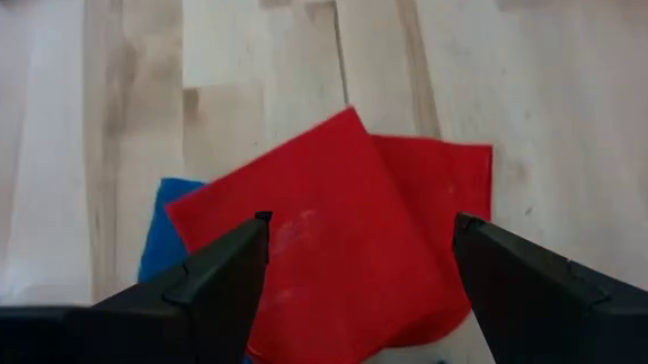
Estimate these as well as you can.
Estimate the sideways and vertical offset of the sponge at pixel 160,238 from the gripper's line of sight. 8.3 cm to the left and 2.8 cm down should do it.
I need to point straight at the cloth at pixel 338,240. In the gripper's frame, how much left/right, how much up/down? To center the cloth at pixel 338,240 on the tool axis, the gripper moves 0.7 cm to the left and 2.5 cm down.
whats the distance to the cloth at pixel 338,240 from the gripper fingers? 4.3 cm, roughly.
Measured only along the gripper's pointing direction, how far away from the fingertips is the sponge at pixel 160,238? Something like 3.9 cm.
